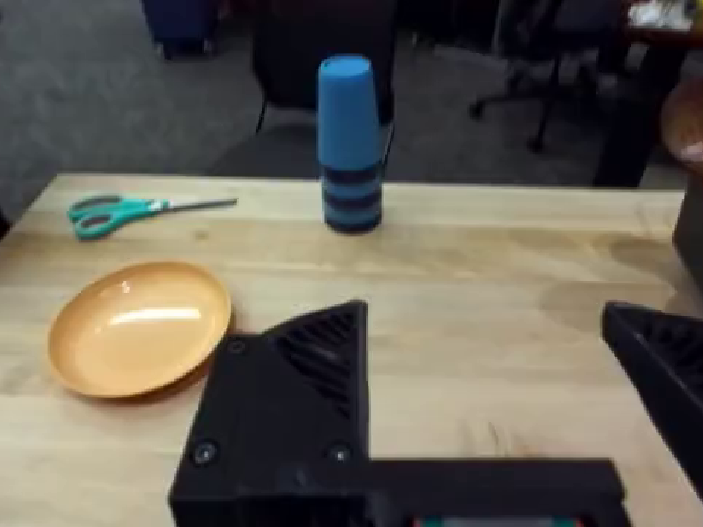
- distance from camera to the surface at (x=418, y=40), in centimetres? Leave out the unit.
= 358
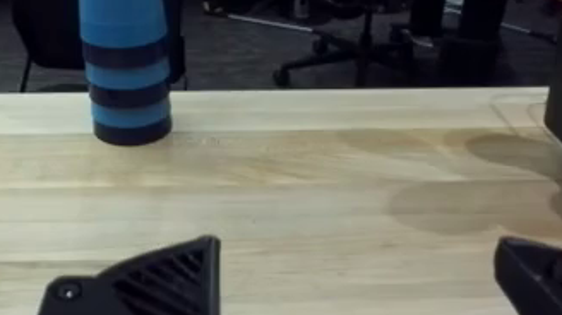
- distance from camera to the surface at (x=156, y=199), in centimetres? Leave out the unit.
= 51
